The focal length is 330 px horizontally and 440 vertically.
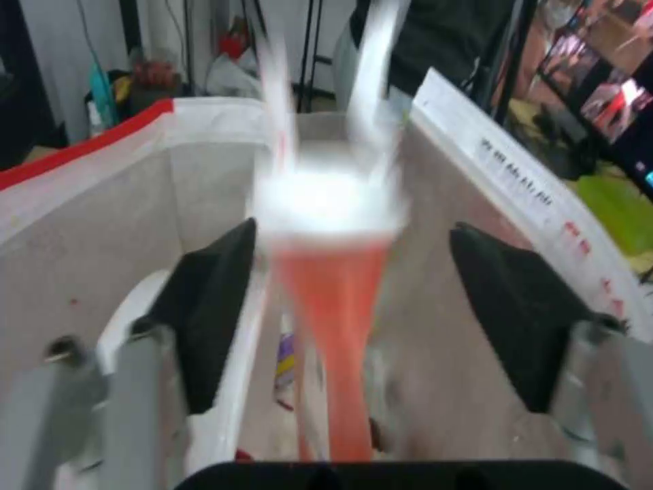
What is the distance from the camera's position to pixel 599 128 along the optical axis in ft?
3.06

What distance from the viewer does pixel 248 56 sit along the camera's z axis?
203.5 centimetres

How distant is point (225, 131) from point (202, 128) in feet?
0.06

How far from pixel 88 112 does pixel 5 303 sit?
2.913 feet

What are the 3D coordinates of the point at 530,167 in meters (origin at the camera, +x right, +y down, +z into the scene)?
(0.131, -0.037, 0.213)

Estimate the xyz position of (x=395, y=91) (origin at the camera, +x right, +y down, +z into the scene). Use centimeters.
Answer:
(15.5, -26.6, 76.2)

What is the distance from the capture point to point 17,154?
0.55 m

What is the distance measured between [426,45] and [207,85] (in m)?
1.26

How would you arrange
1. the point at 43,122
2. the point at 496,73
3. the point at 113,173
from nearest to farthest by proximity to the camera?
1. the point at 113,173
2. the point at 43,122
3. the point at 496,73

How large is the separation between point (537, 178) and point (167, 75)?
117.3 centimetres

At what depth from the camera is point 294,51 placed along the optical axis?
2.49 m

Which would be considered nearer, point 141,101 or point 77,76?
point 77,76

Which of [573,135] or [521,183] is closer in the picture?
[521,183]

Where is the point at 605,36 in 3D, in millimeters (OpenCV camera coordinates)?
(800, -453, 948)

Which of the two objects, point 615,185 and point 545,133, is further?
point 545,133

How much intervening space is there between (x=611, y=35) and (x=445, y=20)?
626 mm

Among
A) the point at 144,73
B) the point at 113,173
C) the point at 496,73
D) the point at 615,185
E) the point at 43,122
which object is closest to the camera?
the point at 113,173

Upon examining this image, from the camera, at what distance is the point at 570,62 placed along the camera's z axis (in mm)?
1030

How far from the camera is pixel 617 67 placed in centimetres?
90.8

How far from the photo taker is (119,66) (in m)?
1.05

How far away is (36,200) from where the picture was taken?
0.18 metres

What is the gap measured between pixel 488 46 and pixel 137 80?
1.01m

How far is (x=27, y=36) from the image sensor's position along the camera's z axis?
1.983 feet
